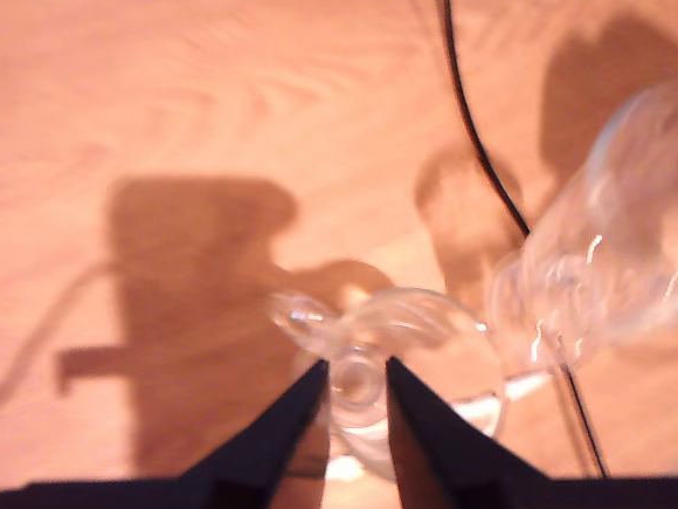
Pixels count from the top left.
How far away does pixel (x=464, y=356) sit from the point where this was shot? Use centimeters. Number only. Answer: 29
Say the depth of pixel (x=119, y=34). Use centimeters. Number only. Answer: 29
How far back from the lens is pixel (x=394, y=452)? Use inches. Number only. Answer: 5
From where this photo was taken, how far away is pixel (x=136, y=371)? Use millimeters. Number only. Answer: 257
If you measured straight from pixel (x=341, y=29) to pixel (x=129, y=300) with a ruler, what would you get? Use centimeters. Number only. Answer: 20
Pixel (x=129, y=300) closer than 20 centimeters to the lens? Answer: no
